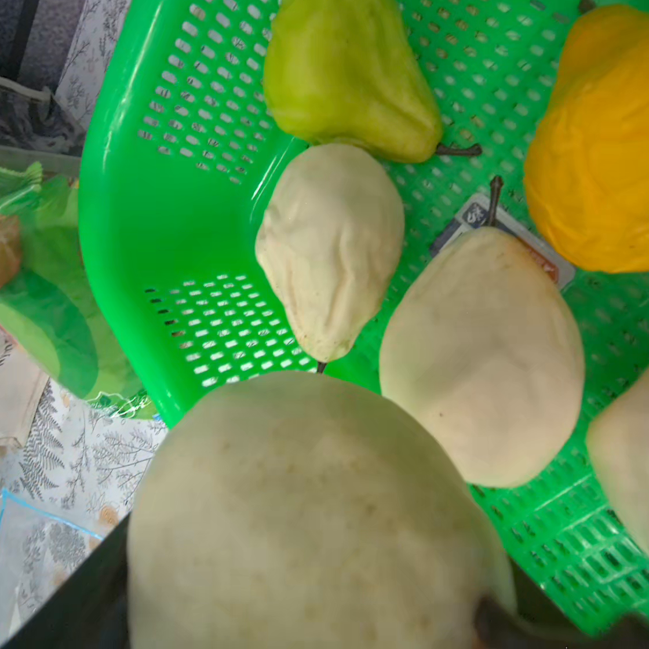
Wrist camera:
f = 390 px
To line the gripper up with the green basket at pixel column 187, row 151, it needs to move 0.06 m to the left.
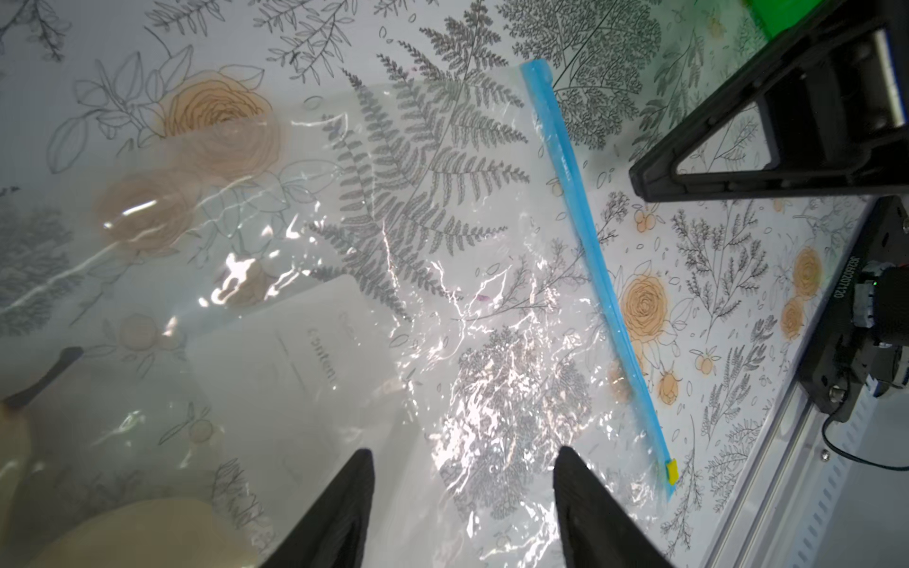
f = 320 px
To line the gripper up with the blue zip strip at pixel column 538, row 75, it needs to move 0.04 m to the right.
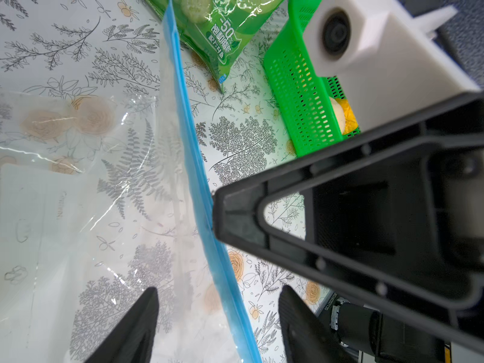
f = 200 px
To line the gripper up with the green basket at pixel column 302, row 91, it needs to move 0.14 m to the right.
